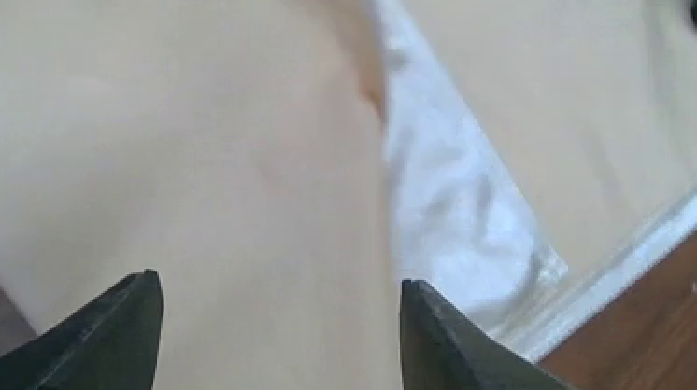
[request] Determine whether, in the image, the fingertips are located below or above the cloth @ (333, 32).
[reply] below
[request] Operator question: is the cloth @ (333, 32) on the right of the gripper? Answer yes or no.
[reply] yes
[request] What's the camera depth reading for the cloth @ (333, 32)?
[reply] roughly 261 mm
